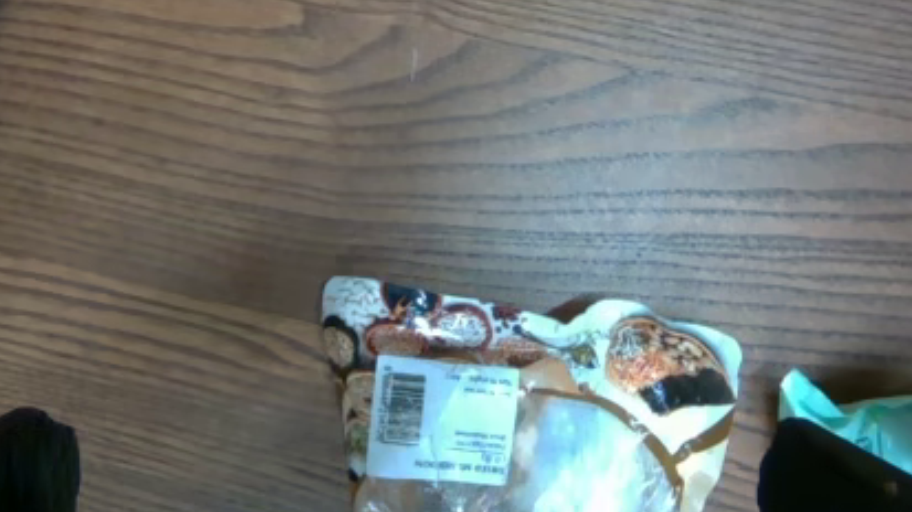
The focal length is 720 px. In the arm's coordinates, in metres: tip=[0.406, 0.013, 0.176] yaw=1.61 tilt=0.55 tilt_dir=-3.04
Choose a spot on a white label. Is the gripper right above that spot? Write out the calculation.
White label: at (442, 402)
Spot straight below the gripper: (424, 336)
Gap right in the picture ≈ 0.006 m
Gap up in the picture ≈ -0.021 m
Picture right, in the arm's axes = (cos(yaw), sin(yaw)) = (cos(1.61), sin(1.61)) = (-0.039, 0.999)
Picture up, in the arm's axes = (-sin(yaw), cos(yaw)) = (-0.999, -0.039)
Move = gap right × picture right + gap up × picture up = 0.006 × (-0.039, 0.999) + (-0.021) × (-0.999, -0.039) = (0.021, 0.007) m
Target = tip + move = (0.406, 0.013) + (0.021, 0.007) = (0.427, 0.020) m
Length of the move = √(0.021² + 0.007²) = 0.022 m
Lined up (within 0.02 m)? 0.022 ≥ 0.02, so no
